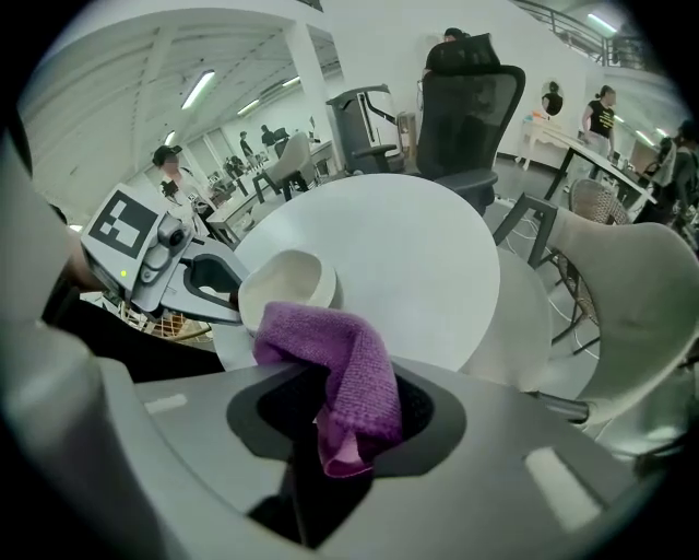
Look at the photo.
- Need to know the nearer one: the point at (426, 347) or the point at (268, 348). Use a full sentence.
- Between the point at (426, 347) and the point at (268, 348), the one that comes first in depth is the point at (268, 348).
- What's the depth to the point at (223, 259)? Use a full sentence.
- The picture puts the point at (223, 259) at a depth of 17.8 cm.
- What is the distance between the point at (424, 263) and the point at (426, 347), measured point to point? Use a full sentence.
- Measured point to point, the point at (424, 263) and the point at (426, 347) are 10.7 cm apart.
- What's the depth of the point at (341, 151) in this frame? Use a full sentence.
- From the viewpoint of this photo, the point at (341, 151) is 212.6 cm away.
